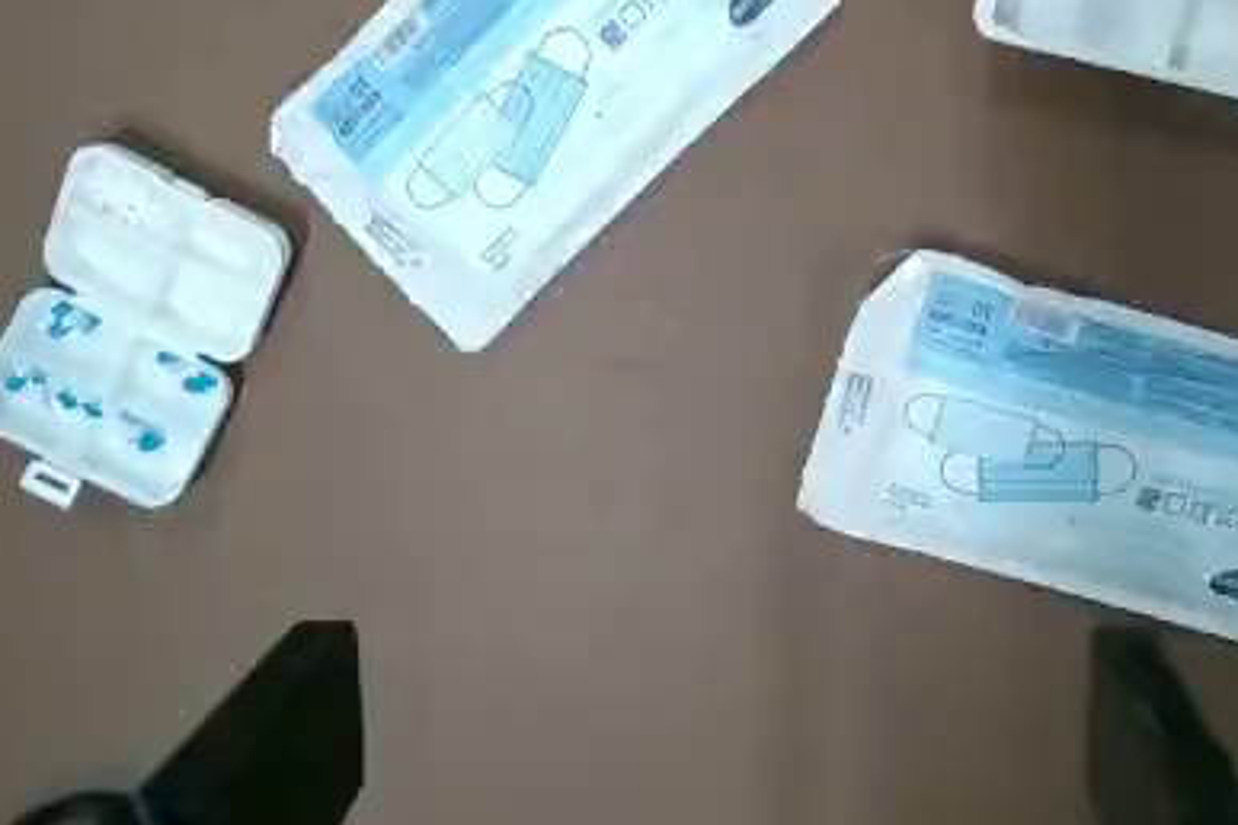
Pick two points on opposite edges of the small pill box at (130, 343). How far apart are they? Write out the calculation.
Actual span ≈ 11.0 cm
Opposite edges: (22, 298), (232, 386)
Span in the image = √((232 − 22)² + (386 − 298)²) = 228 px
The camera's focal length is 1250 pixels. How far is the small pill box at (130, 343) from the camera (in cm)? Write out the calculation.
Depth = focal length × actual span ÷ span in the image = 1250 × 11.0 ÷ 228 = 60.3 cm
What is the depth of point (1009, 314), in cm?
58.4
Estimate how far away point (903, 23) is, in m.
0.581
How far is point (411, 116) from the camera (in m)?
0.587
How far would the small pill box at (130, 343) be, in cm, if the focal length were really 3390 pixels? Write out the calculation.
Depth = focal length × actual span ÷ span in the image = 3390 × 11.0 ÷ 228 = 163.6 cm
